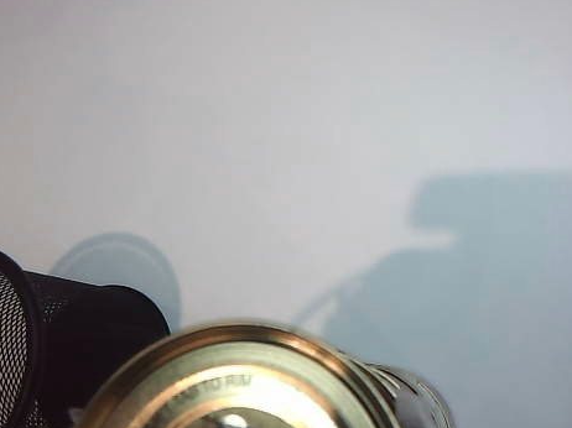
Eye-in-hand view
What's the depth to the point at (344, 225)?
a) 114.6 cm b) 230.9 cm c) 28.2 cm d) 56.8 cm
c) 28.2 cm
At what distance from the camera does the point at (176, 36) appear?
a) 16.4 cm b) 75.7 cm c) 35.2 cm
c) 35.2 cm
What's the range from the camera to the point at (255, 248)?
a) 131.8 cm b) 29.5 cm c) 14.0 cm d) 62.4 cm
b) 29.5 cm
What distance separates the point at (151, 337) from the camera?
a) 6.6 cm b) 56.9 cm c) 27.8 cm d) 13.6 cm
c) 27.8 cm
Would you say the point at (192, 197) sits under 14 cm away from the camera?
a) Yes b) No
b) No
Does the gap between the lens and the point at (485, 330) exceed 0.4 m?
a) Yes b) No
b) No
